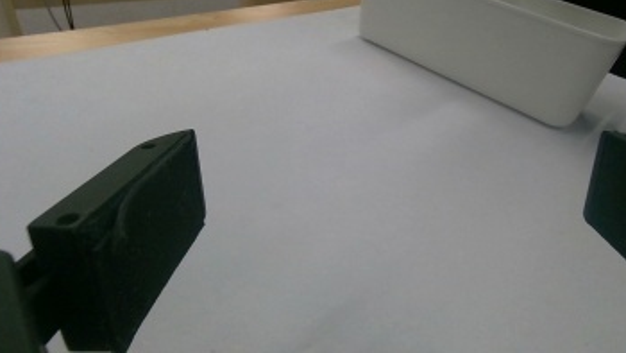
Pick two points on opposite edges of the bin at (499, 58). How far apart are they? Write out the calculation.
Real span ≈ 25.9 cm
Opposite edges: (362, 2), (603, 77)
Apparent span = √((603 - 362)² + (77 - 2)²) = 252 px
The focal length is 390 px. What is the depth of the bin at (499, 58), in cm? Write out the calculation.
Depth = focal length × real span / apparent span = 390 × 25.9 / 252 = 40.1 cm
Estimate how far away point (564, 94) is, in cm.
35.0
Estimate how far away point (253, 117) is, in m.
0.308
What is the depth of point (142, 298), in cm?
6.8
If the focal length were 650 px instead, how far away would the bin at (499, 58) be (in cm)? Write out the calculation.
Depth = focal length × real span / apparent span = 650 × 25.9 / 252 = 66.8 cm
